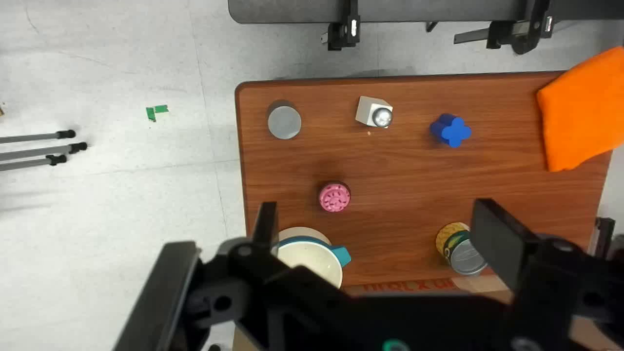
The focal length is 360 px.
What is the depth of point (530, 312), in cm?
7.9
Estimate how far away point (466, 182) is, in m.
0.58
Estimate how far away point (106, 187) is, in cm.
126.8
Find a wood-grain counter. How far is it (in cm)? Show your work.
Position in the image: (414, 167)
Endpoints: (243, 189), (606, 176)
Size in the image = sqrt((606 - 243)^2 + (189 - 176)^2) = 363 px
True size ≈ 60.9 cm
Distance = focal length * true size / size in the image = 360 * 60.9 / 363 = 60.4 cm
